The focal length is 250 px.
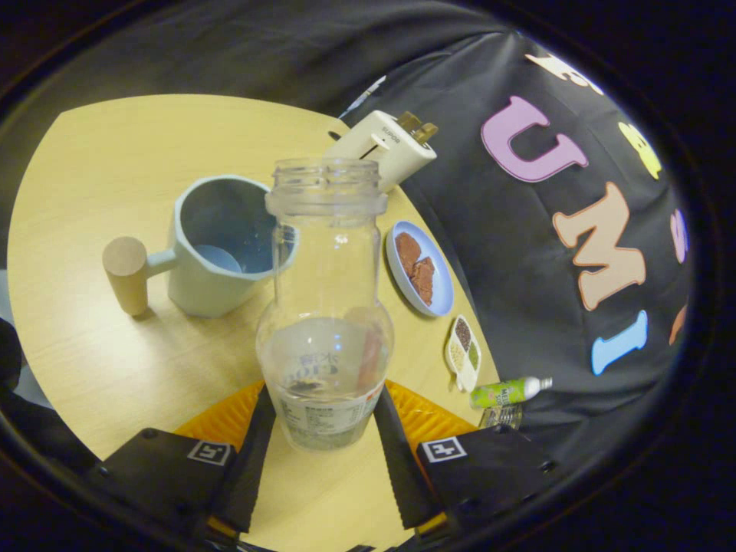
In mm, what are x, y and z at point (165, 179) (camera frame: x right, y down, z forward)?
(-227, -137, 200)

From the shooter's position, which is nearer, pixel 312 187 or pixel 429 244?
pixel 312 187

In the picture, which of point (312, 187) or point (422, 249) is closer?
point (312, 187)

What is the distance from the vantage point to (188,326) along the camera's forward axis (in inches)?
6.63

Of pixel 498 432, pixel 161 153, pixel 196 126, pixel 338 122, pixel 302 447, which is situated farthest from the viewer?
pixel 338 122

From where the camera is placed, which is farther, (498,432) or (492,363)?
(492,363)

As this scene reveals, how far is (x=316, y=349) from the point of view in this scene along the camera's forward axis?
0.09 meters

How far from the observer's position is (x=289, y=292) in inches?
3.48

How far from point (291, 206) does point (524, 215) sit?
76.2cm

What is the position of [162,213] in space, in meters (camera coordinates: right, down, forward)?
(-0.204, -0.078, 0.185)

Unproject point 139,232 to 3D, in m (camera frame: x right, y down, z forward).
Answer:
(-0.212, -0.052, 0.160)

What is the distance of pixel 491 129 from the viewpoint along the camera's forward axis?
58.1 cm

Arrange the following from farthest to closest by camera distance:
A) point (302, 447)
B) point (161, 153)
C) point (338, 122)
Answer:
point (338, 122)
point (161, 153)
point (302, 447)

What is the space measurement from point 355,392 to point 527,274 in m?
0.76

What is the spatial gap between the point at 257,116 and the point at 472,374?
75.4 centimetres

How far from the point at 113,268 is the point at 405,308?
0.38 m

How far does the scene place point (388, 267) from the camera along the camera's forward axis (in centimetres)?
41.4

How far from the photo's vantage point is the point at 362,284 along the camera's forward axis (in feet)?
0.30

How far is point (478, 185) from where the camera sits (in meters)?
0.68

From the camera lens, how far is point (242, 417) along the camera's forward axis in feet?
0.28

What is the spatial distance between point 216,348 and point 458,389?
1.405 feet

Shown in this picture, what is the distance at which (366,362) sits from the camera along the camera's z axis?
0.308 feet

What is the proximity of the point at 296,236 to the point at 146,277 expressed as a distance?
9.9 centimetres
